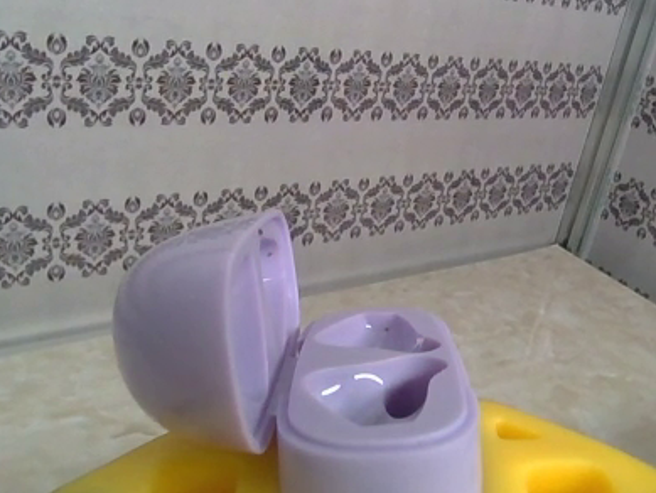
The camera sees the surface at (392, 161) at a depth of 69.7 centimeters.
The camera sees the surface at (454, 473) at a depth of 6.2 centimeters.
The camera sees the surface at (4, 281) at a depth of 54.3 centimeters.
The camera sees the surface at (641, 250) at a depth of 84.4 centimeters.
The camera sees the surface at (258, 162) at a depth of 61.4 centimeters.
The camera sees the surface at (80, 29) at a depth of 48.3 centimeters.
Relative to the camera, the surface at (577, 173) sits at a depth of 87.7 centimeters.
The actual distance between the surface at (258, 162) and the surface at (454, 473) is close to 56.5 centimeters.
